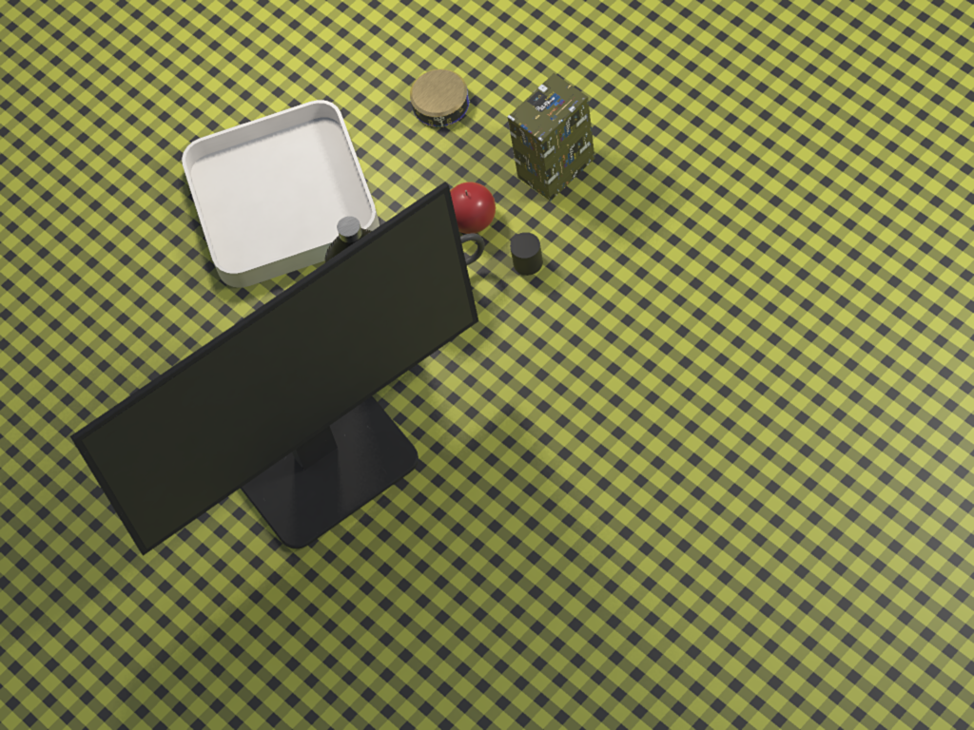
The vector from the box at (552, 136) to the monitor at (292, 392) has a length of 54 centimeters.
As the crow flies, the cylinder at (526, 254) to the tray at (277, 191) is 40 centimeters.
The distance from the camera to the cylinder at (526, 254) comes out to 306 centimeters.
